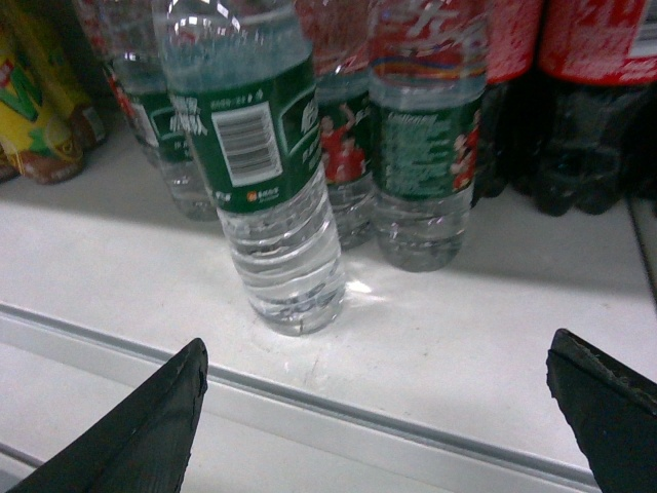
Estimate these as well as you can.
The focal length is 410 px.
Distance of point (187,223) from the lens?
Around 356 mm.

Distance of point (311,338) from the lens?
Around 248 mm.

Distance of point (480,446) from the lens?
Around 195 mm.

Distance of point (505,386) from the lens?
Around 214 mm.

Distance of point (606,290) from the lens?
Around 252 mm.

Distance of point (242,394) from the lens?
Around 231 mm.

